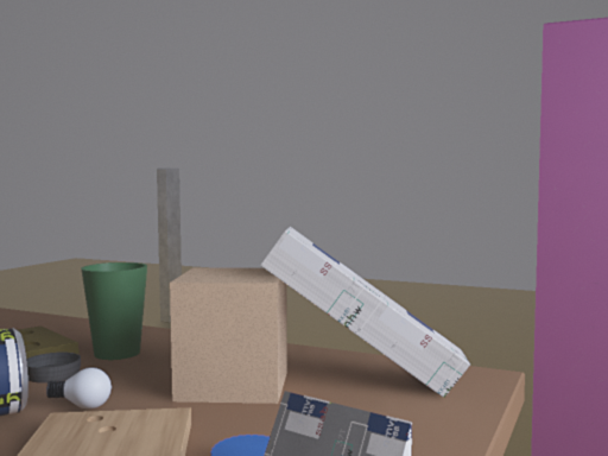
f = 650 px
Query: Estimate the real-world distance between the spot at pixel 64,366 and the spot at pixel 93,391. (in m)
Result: 0.10m
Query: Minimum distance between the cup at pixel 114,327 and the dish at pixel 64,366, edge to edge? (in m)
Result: 0.03m
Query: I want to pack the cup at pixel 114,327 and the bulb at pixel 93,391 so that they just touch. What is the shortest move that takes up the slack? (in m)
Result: 0.12m
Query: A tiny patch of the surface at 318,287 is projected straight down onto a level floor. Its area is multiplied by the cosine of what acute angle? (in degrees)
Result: 90°
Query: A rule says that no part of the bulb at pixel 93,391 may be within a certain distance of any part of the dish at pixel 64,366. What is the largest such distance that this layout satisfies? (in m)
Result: 0.06m
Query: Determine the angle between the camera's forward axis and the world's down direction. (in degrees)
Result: 85°
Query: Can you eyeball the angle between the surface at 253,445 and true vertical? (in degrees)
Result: 90°
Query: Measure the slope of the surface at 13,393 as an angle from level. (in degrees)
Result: 74°
